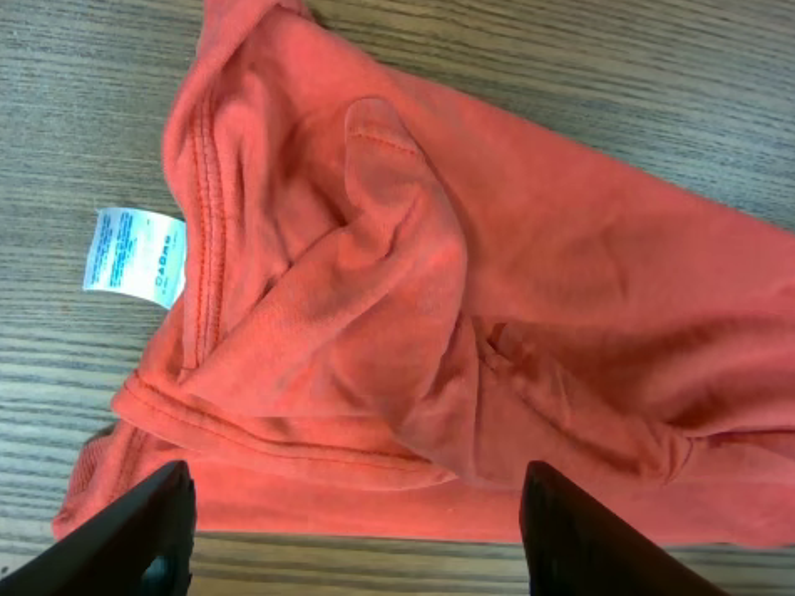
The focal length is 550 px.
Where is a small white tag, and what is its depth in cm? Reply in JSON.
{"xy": [136, 258], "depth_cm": 19.9}
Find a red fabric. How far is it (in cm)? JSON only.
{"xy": [471, 308], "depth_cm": 21.7}
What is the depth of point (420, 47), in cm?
19.4
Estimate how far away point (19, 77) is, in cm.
17.8
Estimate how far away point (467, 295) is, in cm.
21.6
